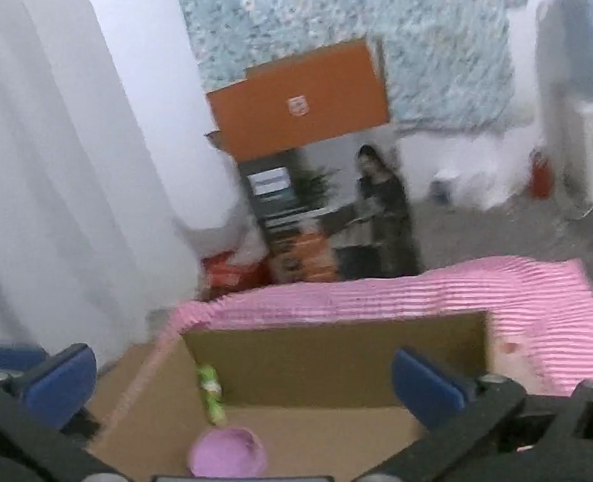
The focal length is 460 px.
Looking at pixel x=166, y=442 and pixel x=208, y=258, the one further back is pixel x=208, y=258.
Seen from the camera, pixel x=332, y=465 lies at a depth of 41.8 cm.
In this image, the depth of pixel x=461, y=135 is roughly 175.8 cm.
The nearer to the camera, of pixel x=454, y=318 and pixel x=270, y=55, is pixel x=454, y=318.
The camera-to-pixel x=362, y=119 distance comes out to 116.7 cm.
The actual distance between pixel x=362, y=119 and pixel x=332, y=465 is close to 92.7 cm.
